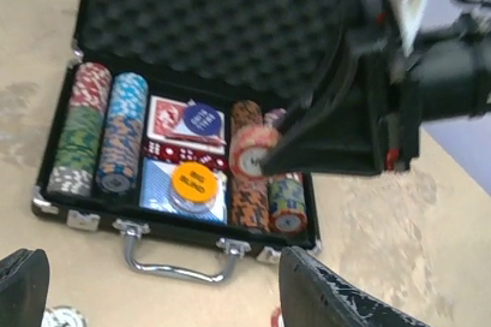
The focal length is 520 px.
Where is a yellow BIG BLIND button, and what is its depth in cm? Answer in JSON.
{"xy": [193, 182], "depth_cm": 53.7}
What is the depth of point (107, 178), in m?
0.512
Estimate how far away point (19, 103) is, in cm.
58.3
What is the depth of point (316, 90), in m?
0.337
